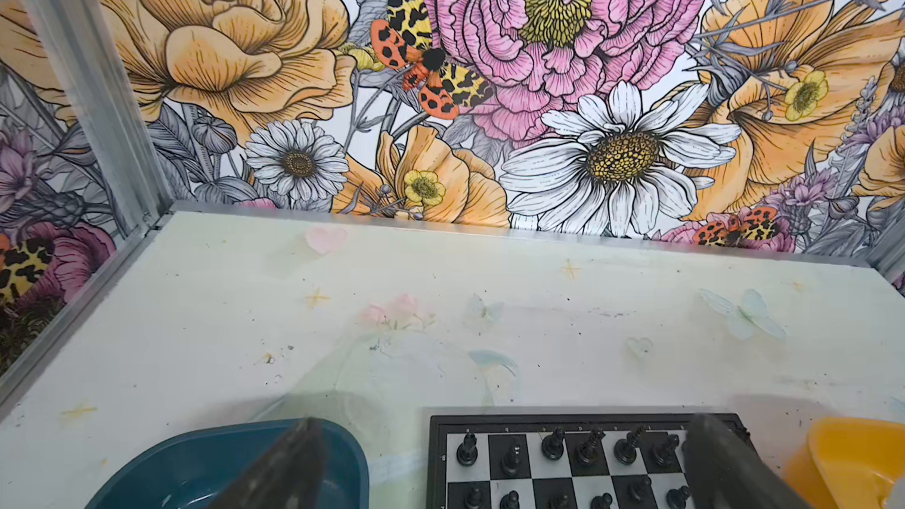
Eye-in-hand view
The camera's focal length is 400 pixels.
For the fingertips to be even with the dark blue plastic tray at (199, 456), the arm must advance 12.5 cm.
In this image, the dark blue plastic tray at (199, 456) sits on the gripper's left.
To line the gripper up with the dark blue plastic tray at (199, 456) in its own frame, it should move 21.8 cm to the left and 18.8 cm down.
